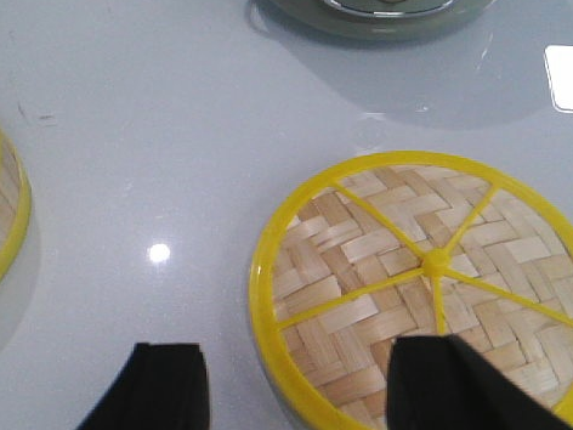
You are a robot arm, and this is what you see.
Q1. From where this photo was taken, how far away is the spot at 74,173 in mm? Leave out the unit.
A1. 441

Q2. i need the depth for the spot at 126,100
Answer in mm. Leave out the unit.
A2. 483

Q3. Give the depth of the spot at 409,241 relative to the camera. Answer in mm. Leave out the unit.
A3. 366

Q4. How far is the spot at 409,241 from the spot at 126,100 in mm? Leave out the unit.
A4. 259

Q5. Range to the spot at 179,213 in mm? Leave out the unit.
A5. 423

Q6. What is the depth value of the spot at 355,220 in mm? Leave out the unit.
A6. 384

